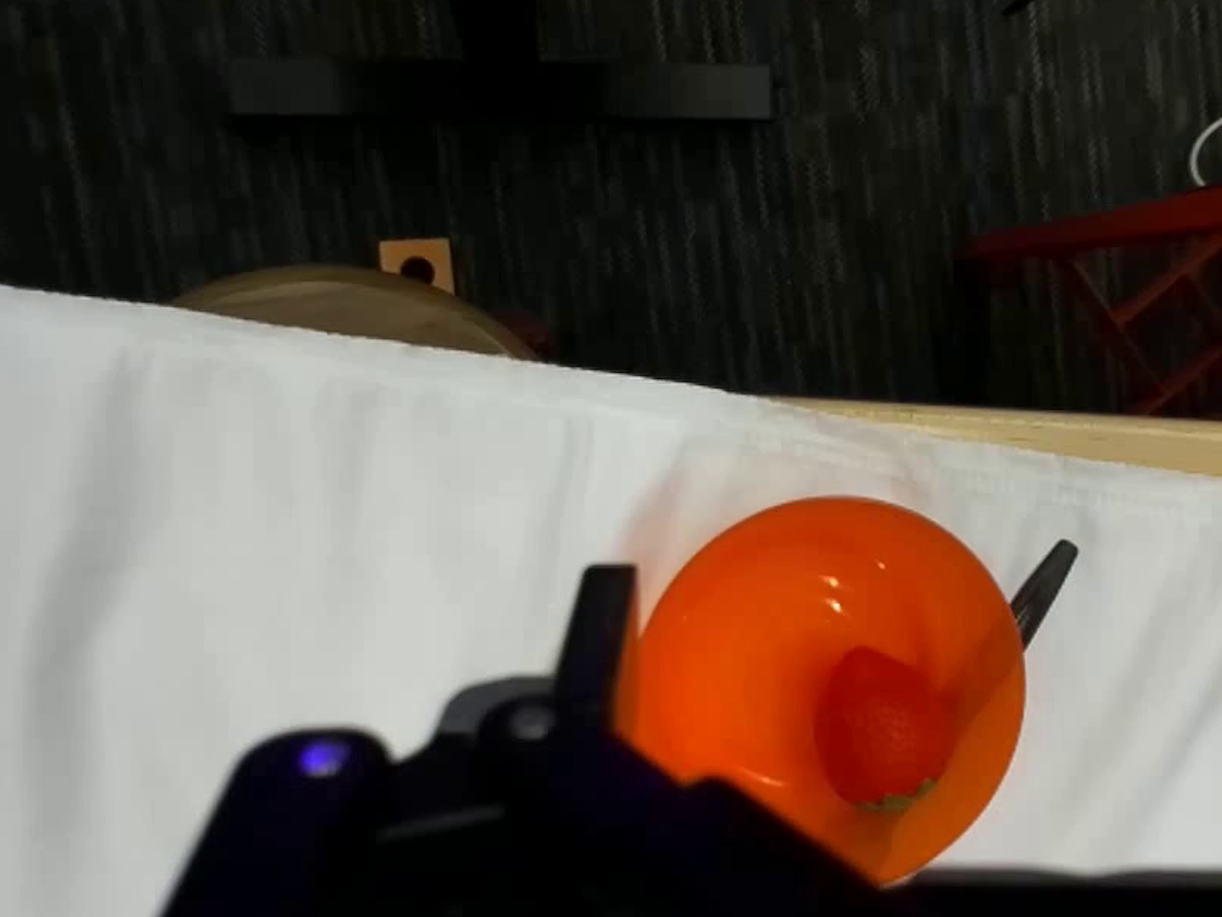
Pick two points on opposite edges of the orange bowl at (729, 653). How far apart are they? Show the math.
Actual span ≈ 11.7 cm
Edges: (672, 580), (1012, 758)
Span in pixels = sqrt((1012 - 672)^2 + (758 - 580)^2) = 384 px
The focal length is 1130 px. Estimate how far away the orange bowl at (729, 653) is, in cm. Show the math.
Distance = focal length * actual span / span in pixels = 1130 * 11.7 / 384 = 34.4 cm
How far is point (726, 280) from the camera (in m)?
1.368
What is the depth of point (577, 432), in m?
0.358
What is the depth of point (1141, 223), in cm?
104.5
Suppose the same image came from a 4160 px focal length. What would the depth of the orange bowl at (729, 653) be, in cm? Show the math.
Distance = focal length * actual span / span in pixels = 4160 * 11.7 / 384 = 126.8 cm
